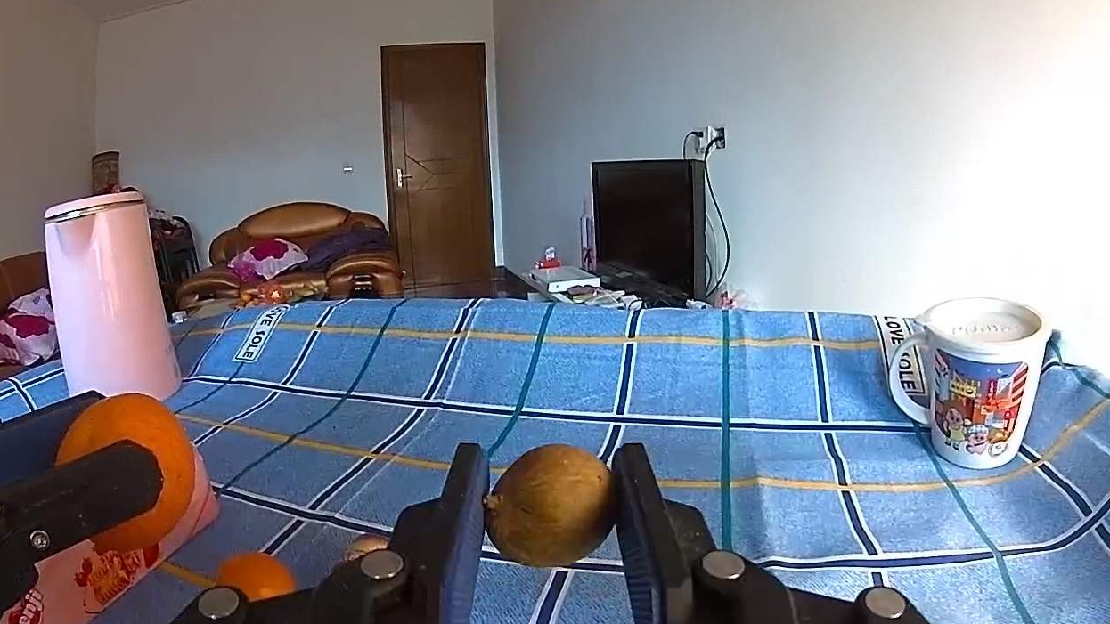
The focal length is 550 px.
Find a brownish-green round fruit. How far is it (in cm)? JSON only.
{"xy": [550, 506], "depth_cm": 10.3}
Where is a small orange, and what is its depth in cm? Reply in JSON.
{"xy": [135, 418], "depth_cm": 11.5}
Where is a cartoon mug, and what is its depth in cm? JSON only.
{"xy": [982, 345], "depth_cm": 25.1}
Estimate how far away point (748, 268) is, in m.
1.63
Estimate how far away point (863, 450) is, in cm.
32.3
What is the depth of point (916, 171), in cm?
98.0
